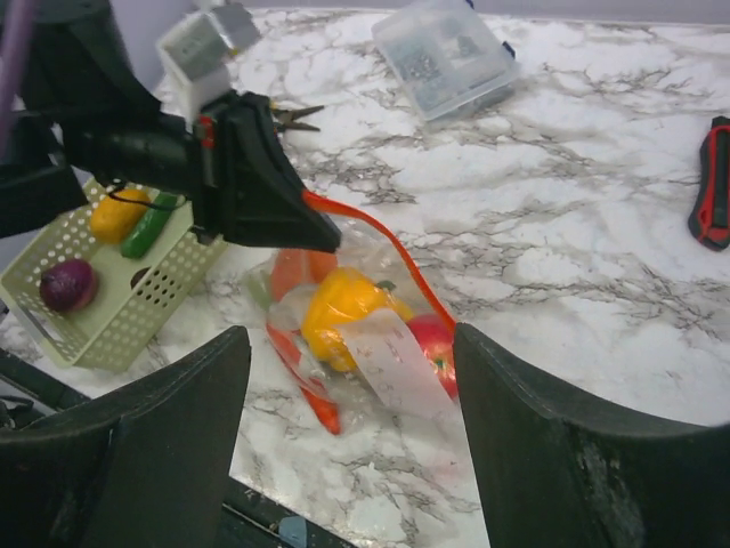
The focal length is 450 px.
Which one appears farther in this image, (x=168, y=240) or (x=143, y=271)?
(x=168, y=240)

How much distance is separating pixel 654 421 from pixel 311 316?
0.330 metres

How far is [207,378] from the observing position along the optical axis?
0.357 ft

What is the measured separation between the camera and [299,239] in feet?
1.124

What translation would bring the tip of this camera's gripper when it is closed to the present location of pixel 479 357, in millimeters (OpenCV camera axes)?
(35, 2, -32)

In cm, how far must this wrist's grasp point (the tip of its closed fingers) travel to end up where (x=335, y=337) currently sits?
22.8

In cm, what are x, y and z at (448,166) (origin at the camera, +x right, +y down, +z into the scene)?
(10.3, -14.1, 57.1)

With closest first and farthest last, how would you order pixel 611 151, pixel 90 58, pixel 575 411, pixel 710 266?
pixel 575 411, pixel 90 58, pixel 710 266, pixel 611 151

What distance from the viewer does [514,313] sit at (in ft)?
1.563

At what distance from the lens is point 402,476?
0.442 metres

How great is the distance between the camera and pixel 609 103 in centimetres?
54.6

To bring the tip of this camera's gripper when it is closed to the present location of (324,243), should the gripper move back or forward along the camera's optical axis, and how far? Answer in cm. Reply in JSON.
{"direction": "forward", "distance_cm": 19.5}

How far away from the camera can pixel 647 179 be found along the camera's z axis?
49.5 cm

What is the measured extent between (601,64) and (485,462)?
0.624 meters

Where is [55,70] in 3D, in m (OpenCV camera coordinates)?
(-0.188, -0.124, 0.266)

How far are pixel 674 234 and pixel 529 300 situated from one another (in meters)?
0.165

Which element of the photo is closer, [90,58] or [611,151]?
[90,58]

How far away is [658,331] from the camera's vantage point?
43.3 cm

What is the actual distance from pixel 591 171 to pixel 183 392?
53.7 centimetres

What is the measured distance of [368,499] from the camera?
44.2 cm

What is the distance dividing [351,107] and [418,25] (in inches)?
6.28

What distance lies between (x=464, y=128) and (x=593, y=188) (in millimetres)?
180

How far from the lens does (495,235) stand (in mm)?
517

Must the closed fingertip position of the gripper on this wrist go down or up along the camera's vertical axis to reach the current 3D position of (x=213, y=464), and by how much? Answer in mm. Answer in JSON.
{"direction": "down", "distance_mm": 28}

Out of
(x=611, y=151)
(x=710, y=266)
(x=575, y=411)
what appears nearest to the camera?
(x=575, y=411)

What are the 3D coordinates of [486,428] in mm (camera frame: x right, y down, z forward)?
(29, 37, 110)

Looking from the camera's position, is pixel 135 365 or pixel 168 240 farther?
pixel 168 240
